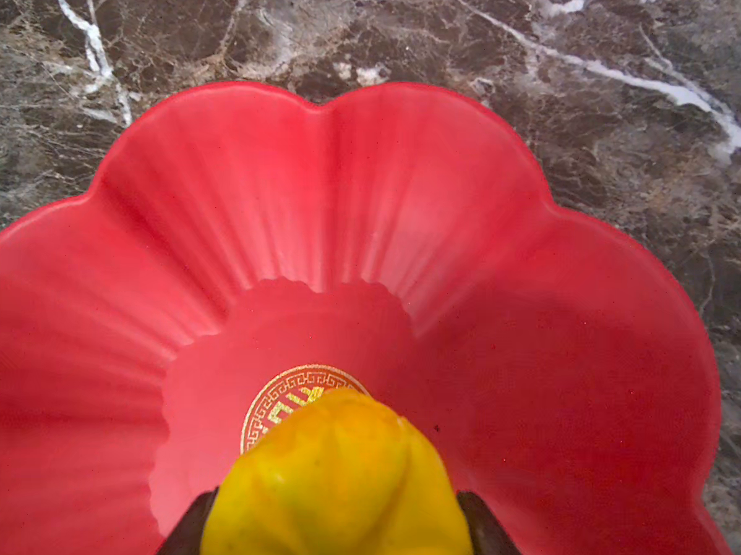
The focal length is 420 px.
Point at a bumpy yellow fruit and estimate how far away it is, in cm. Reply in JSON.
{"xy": [335, 498], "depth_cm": 7.1}
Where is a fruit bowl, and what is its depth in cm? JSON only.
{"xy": [286, 251], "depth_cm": 18.1}
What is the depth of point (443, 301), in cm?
16.9
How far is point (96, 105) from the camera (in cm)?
21.7
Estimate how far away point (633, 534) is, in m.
0.13
